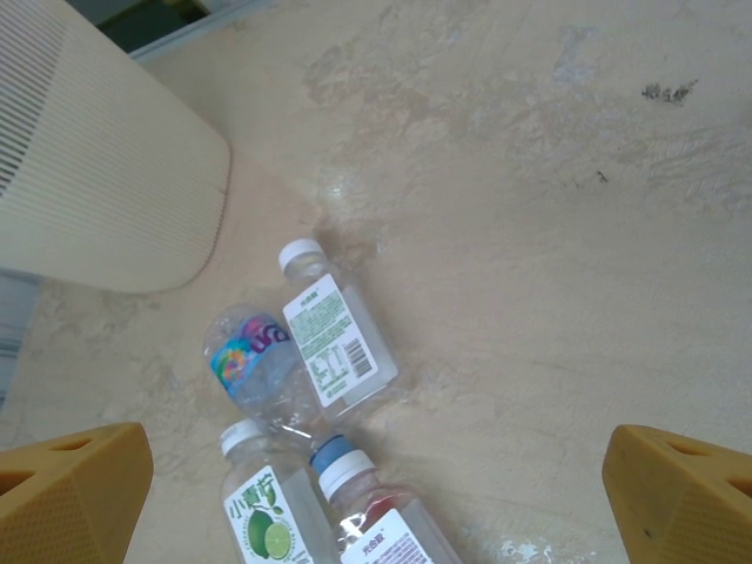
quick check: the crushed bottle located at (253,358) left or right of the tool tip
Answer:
Left, that's it.
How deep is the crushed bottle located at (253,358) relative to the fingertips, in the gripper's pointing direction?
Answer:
Around 23.4 cm to go.
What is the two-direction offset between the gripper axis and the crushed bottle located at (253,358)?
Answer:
Go 10.0 cm left and 15.3 cm down.
